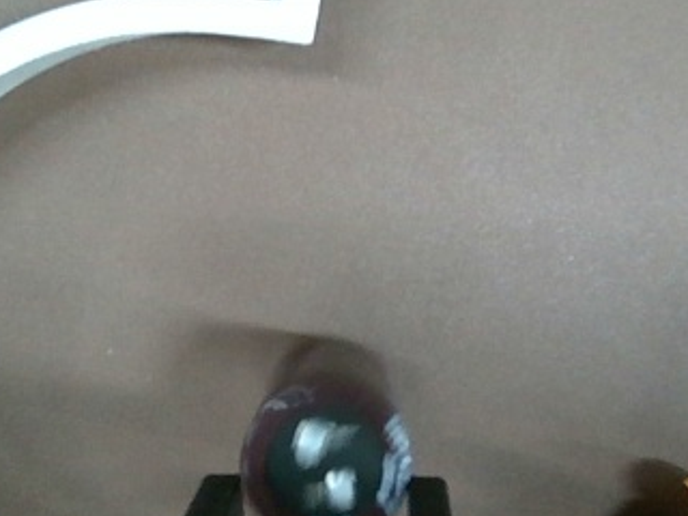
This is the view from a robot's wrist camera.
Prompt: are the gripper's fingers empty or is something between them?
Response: there's a dark, shiny rounded object between them.

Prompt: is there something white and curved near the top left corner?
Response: yes, there is

Prompt: What's the camera depth reading for the point at (381,456) (metres)?
Response: The point at (381,456) has a depth from the camera of 0.146 m.

Prompt: As seen in the photo, which lies farther from the camera: the point at (269,106) or the point located at (325,465)?
Response: As for the point at (269,106) and the point located at (325,465), the farther away is the point at (269,106).

Prompt: Roughly how far is the point at (381,456) from the point located at (325,465) in the actual scene (metres)?
Response: distance from the point at (381,456) to the point located at (325,465) is roughly 0.010 m

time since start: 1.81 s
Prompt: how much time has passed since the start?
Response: 1.81 s have passed since the start.

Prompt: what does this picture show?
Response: a dark, shiny rounded object sits between two black gripper tips over a plain brownish surface, with a curved white piece at the top left and a bit of something dark at the bottom right.

Prompt: depth of the point at (547,495)
(Unit: metres)
Response: The distance from the camera to the point at (547,495) comes out to 0.207 m.

